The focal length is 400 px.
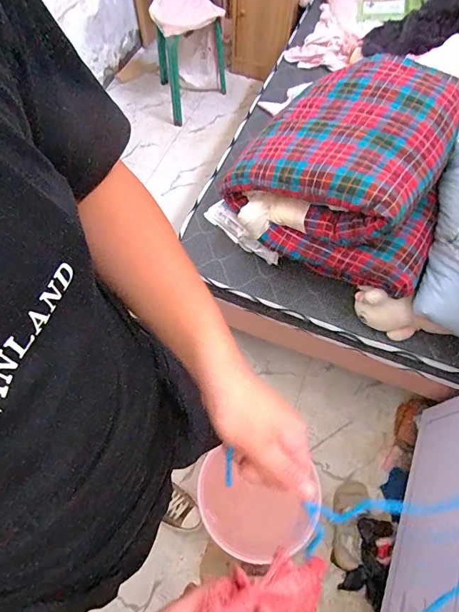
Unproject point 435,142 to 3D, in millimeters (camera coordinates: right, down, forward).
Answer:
(498, -396, 973)

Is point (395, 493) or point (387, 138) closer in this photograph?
point (387, 138)

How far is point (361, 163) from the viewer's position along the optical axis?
92.1 centimetres

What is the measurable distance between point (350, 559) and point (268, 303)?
31.60 inches

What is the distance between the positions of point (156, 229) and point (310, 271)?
80.9 cm

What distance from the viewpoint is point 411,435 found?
4.314 feet

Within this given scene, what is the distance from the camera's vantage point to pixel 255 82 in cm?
209.1

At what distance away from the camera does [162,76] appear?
1.956 m

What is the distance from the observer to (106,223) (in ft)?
1.267

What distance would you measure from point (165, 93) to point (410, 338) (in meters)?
1.685

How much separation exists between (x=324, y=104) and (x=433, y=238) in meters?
0.448

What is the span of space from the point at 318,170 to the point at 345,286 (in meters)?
0.345

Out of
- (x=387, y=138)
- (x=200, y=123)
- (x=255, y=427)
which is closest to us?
(x=255, y=427)

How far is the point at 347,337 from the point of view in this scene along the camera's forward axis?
3.664 ft

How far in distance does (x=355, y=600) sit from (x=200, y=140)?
1978mm

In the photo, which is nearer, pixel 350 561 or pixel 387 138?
pixel 387 138

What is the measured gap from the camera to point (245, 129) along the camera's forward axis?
1418 mm

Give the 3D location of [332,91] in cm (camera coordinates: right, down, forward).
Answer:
(27.3, -57.0, 106.8)

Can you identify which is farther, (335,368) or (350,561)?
(335,368)

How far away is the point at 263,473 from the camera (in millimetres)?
337

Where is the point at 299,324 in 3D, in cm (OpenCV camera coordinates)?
(20.2, 5.3, 115.4)

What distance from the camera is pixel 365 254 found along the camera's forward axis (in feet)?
3.304

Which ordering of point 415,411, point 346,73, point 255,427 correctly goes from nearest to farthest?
1. point 255,427
2. point 346,73
3. point 415,411
